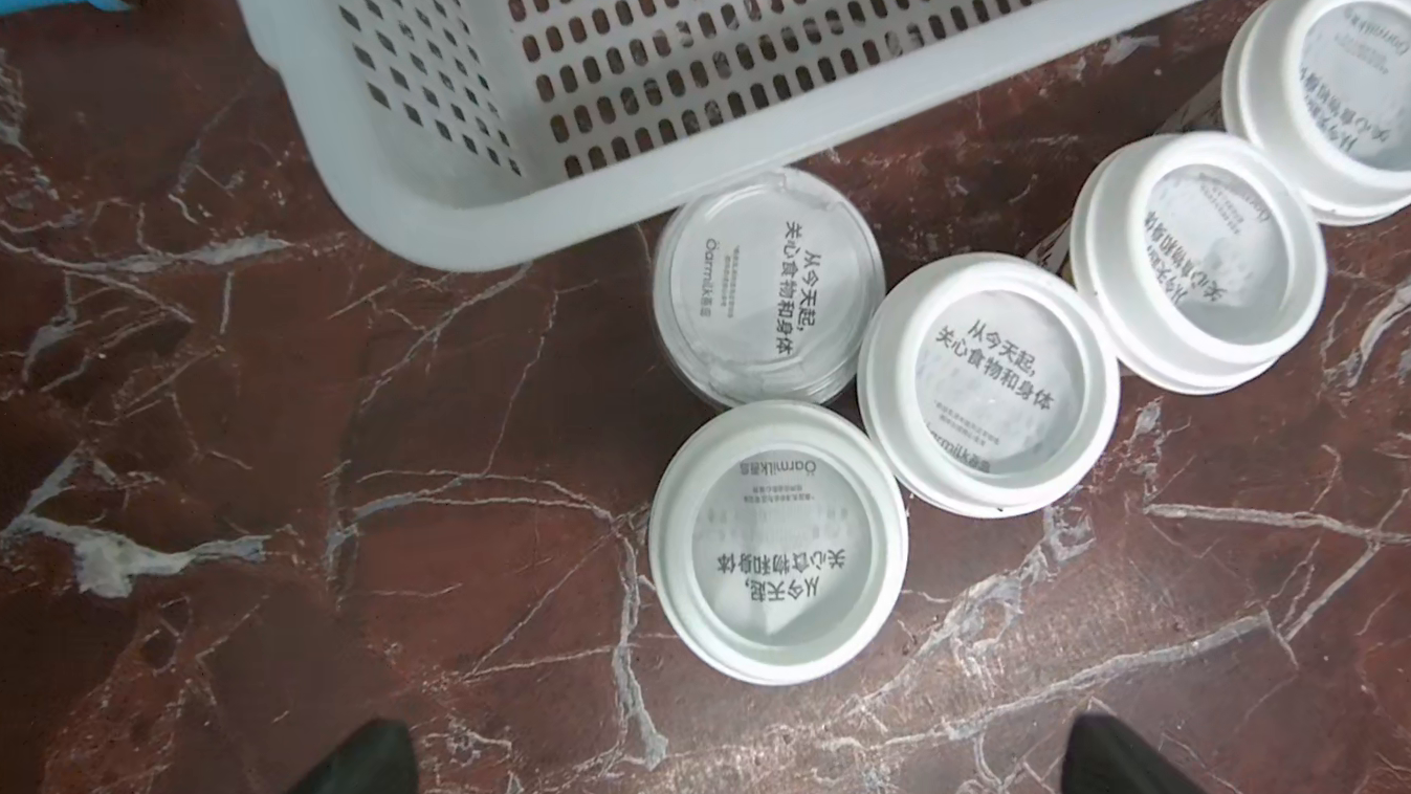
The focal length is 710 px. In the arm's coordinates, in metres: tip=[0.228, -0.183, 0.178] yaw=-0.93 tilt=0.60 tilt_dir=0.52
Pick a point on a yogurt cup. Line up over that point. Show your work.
Yogurt cup: at (777, 519)
Going straight down, the gripper lands at: (709, 597)
Offset right in the picture ≈ 0.020 m
Offset up in the picture ≈ 0.018 m
Picture right, in the arm's axes = (cos(yaw), sin(yaw)) = (cos(-0.93), sin(-0.93)) = (0.598, -0.802)
Picture up, in the arm's axes = (-sin(yaw), cos(yaw)) = (0.802, 0.598)
Move = offset right * picture right + offset up * picture up = 0.020 * (0.598, -0.802) + 0.018 * (0.802, 0.598) = (0.026, -0.005) m
New position = tip + move = (0.228, -0.183) + (0.026, -0.005) = (0.254, -0.188) m
Length of the move = sqrt(0.026^2 + (-0.005)^2) = 0.026 m
Already lined up (within 0.02 m)? 0.026 >= 0.02, so no
